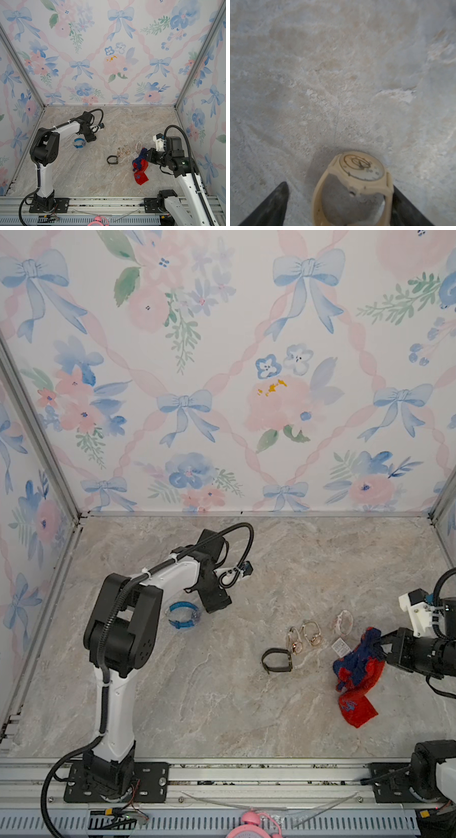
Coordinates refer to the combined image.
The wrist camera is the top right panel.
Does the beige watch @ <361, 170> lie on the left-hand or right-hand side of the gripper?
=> Right
